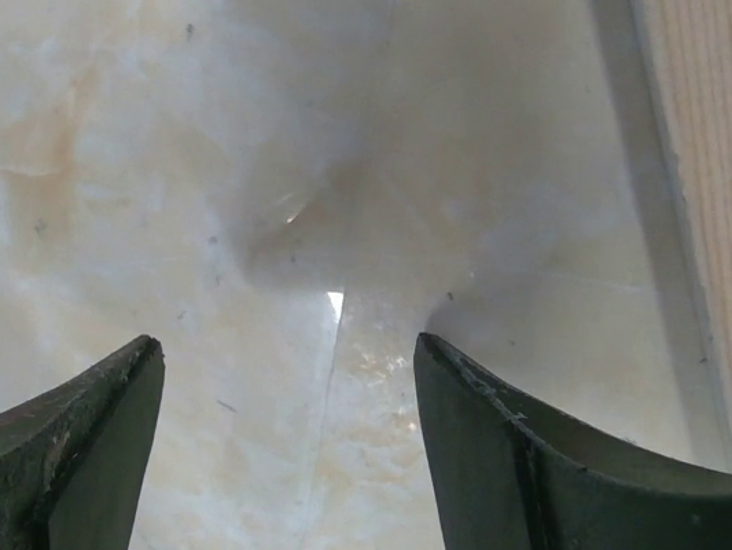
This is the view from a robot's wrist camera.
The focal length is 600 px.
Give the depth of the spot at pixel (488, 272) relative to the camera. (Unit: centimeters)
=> 14.2 centimeters
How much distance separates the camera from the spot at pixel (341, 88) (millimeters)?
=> 135 millimeters
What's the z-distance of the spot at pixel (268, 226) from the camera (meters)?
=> 0.155 meters
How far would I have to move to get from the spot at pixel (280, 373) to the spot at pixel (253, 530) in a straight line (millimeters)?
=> 69 millimeters
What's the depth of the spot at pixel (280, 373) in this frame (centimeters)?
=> 17.3 centimeters
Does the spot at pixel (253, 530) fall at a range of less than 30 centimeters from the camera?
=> Yes
